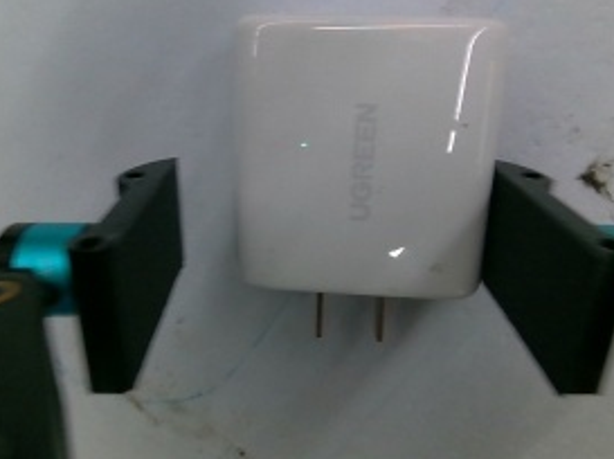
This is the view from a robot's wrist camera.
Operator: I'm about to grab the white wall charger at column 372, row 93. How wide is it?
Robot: That'd be about 4.3 cm.
